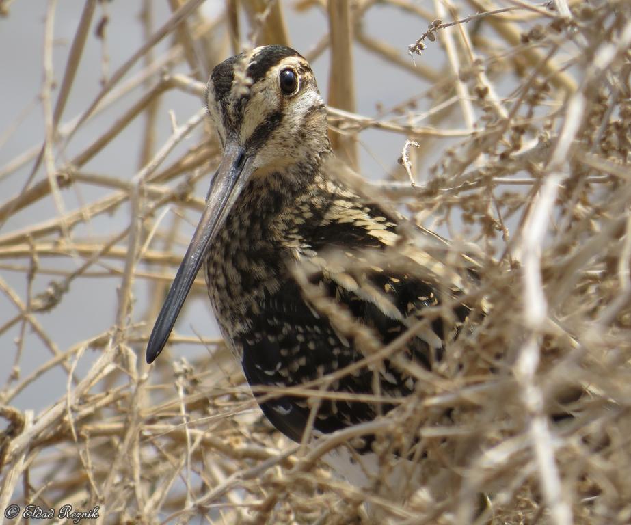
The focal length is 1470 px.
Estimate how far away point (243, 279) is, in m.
0.409
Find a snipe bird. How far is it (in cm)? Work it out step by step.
Location: (291, 234)
Opposite edges: (236, 57), (359, 450)
Apparent size = √((359 − 236)² + (450 − 57)²) = 412 px
True size ≈ 11.2 cm
Distance from the camera = focal length × true size / apparent size = 1470 × 11.2 / 412 = 40.0 cm
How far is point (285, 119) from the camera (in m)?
0.407
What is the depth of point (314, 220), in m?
0.416
